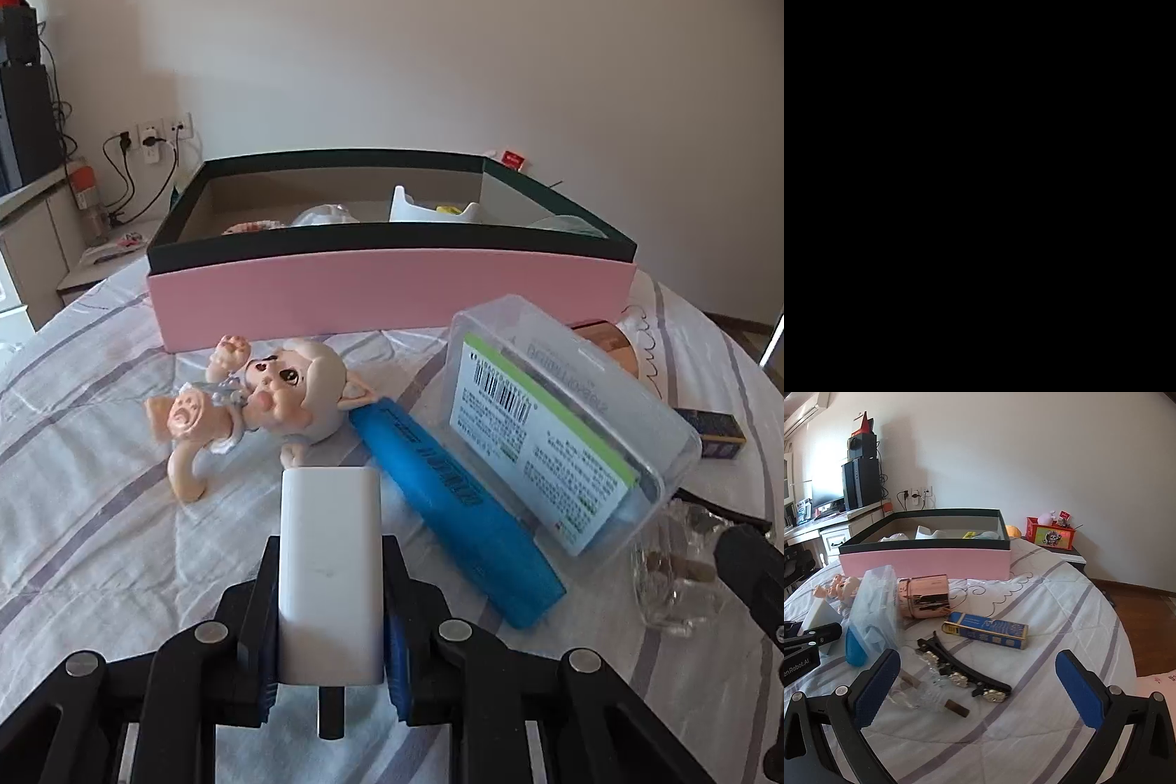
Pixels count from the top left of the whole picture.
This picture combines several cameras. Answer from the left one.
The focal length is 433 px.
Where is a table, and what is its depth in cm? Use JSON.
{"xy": [72, 538], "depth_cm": 13.4}
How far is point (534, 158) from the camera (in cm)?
114.0
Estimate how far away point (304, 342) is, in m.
0.16
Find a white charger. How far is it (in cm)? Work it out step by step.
Location: (331, 573)
Opposite edges: (279, 576), (382, 576)
Span in the image = 382 - 279 = 103 px
Real span ≈ 2.2 cm
Depth = focal length × real span / span in the image = 433 × 2.2 / 103 = 9.2 cm
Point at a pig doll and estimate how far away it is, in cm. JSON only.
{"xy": [268, 405], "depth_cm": 13.6}
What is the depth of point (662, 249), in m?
1.39
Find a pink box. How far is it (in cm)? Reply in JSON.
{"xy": [394, 300], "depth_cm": 20.9}
